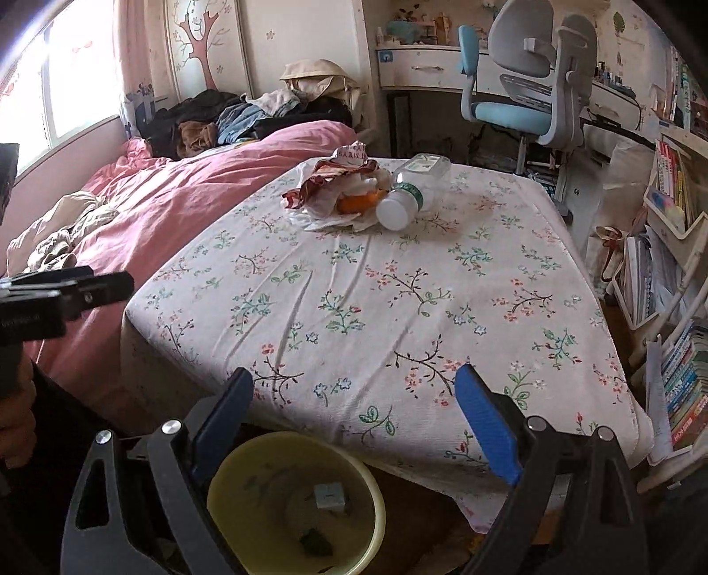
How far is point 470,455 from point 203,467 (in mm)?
135

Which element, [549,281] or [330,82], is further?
[330,82]

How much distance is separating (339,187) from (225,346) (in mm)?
214

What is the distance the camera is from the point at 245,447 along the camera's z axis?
0.294 m

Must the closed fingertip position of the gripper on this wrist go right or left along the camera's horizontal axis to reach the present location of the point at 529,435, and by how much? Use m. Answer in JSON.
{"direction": "right", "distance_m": 0.051}

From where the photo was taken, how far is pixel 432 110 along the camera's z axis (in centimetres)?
132.1

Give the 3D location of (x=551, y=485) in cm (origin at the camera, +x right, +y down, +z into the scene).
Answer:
(4.7, 4.5, 4.0)

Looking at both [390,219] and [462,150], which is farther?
[462,150]

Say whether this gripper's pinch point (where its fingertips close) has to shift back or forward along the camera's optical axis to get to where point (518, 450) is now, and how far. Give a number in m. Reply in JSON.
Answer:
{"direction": "back", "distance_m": 0.071}

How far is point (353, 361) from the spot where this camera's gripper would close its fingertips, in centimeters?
5.1

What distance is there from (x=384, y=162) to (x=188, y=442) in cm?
53.1

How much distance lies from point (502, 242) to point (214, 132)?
1220mm

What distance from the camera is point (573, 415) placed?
0.119 meters

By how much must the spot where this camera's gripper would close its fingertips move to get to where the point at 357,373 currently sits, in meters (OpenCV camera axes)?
(0.001, 0.013, 0.043)

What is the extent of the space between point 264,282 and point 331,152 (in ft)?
1.703

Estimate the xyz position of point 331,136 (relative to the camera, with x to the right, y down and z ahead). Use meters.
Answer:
(-0.063, -0.447, 0.662)

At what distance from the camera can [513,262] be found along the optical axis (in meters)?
0.242

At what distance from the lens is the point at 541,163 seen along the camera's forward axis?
1.094m

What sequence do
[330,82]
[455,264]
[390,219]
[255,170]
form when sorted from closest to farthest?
[455,264]
[390,219]
[255,170]
[330,82]

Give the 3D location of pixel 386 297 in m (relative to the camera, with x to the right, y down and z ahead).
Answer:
(0.027, 0.000, 0.224)

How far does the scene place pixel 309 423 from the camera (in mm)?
160

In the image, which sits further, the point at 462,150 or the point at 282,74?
the point at 462,150

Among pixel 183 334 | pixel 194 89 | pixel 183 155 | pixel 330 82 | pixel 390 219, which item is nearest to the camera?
pixel 183 334

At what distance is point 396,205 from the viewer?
26.5cm

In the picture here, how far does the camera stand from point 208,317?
0.731 ft

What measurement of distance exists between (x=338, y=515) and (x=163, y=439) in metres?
0.464

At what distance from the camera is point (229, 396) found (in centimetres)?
8.4
